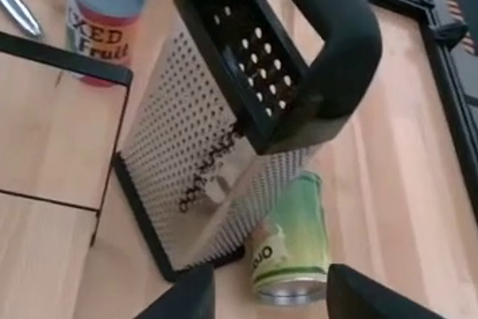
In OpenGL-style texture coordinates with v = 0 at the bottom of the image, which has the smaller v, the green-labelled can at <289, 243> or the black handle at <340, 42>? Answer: the green-labelled can
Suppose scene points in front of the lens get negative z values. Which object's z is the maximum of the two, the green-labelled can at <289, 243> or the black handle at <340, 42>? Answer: the black handle
